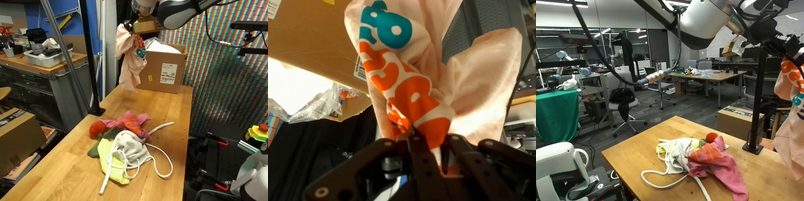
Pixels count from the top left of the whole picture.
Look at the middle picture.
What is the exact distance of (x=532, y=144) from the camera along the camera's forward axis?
3.387 ft

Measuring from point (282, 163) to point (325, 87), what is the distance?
1.018 ft

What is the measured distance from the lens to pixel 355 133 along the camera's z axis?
29.96 inches

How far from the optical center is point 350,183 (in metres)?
0.088

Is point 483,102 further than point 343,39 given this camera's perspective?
No

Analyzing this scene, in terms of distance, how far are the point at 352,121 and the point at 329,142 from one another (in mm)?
117

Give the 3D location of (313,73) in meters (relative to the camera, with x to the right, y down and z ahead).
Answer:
(-0.166, -0.051, 0.374)

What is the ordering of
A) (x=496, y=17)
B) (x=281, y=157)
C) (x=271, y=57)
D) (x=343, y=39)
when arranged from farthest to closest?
(x=496, y=17), (x=281, y=157), (x=343, y=39), (x=271, y=57)

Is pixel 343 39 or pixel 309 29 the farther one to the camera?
pixel 343 39

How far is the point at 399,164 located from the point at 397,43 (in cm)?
9.0

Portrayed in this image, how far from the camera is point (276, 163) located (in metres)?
0.605

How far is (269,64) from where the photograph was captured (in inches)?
15.43

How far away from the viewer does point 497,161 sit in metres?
0.118

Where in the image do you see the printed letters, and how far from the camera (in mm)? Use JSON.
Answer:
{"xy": [406, 89], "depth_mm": 142}

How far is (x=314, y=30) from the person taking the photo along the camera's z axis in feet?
1.310

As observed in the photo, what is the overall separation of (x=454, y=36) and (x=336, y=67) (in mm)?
905

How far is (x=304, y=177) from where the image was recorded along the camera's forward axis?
0.619 m

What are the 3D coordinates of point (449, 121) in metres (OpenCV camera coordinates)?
(0.031, 0.014, 0.136)
